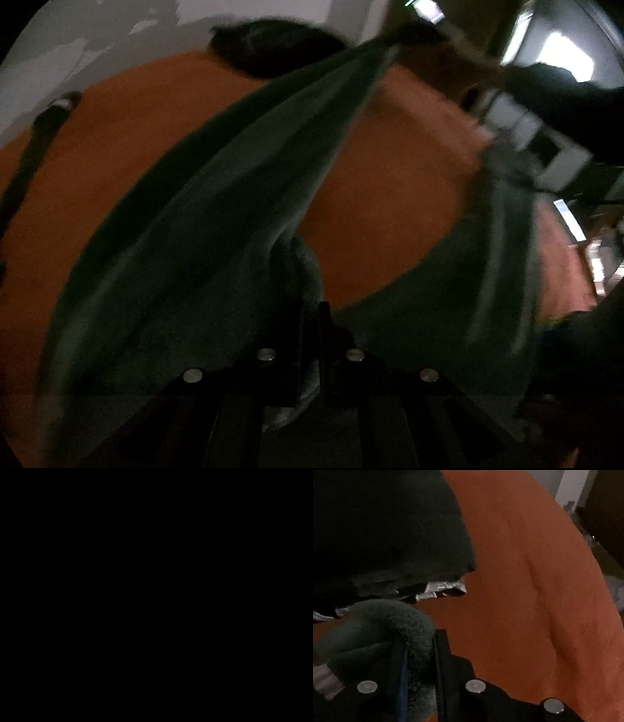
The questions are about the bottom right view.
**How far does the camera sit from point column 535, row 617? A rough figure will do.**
Point column 535, row 617 lies at roughly 28 centimetres from the camera.

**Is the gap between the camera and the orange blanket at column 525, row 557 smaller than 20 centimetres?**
No.

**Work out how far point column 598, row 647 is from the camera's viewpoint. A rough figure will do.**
Looking through the camera, point column 598, row 647 is about 26 centimetres away.

